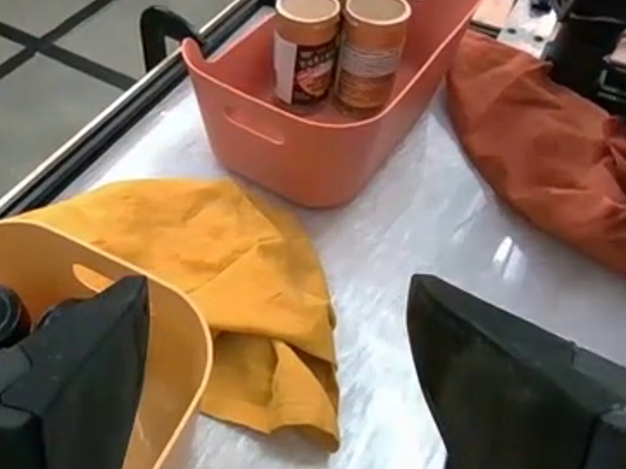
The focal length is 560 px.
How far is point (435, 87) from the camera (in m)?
0.557
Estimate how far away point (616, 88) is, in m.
0.570
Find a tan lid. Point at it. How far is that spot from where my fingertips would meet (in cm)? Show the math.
Where the fingertips would meet: at (285, 304), depth ≈ 11.0 cm
Tan lid: at (376, 6), depth ≈ 51.3 cm
Forward = object depth - fingertip depth = 51.3 - 11.0 = 40.3 cm
Right of the fingertips ≈ 12.2 cm
Down from the fingertips ≈ -20.4 cm
Total distance = √(forward² + right² + down²) = √(40.3² + 12.2² + (-20.4)²) = 46.8 cm
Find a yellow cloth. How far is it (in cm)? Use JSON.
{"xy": [188, 228], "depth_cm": 45.0}
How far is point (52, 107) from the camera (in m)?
1.898
